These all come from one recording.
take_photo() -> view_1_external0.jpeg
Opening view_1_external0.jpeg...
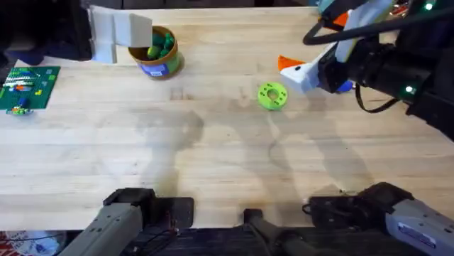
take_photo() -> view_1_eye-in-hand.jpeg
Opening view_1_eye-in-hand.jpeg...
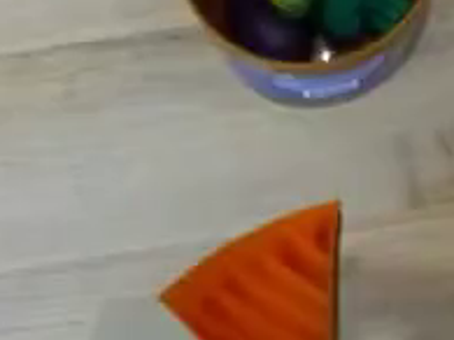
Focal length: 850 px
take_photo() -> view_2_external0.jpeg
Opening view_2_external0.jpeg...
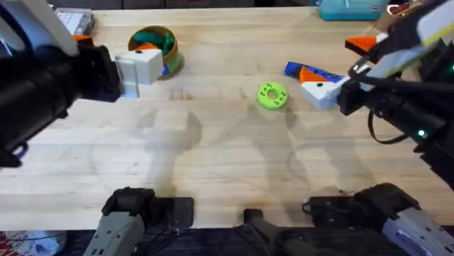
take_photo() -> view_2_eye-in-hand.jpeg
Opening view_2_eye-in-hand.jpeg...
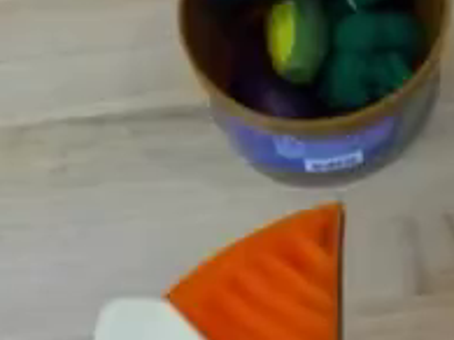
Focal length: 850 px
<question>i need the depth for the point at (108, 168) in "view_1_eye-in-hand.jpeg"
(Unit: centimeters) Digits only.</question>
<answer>45.6</answer>
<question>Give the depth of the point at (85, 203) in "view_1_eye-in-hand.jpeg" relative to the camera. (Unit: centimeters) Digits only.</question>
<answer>45.3</answer>
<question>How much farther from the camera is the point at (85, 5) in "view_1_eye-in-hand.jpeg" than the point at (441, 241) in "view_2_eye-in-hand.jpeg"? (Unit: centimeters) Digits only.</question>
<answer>7.4</answer>
